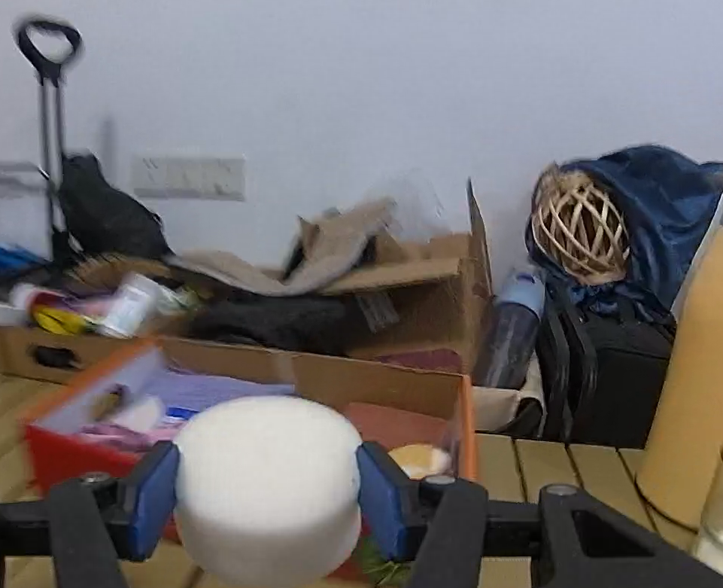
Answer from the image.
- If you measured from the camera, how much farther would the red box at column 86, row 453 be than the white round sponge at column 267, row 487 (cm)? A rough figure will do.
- 22 cm more distance.
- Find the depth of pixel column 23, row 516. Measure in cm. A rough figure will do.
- Roughly 8 cm.
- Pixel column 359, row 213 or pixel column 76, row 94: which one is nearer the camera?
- It looks like pixel column 359, row 213 is nearer.
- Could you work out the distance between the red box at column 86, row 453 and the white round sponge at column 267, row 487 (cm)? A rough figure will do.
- Looks like 29 cm.
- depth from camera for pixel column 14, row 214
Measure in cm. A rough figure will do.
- Its depth is about 119 cm.
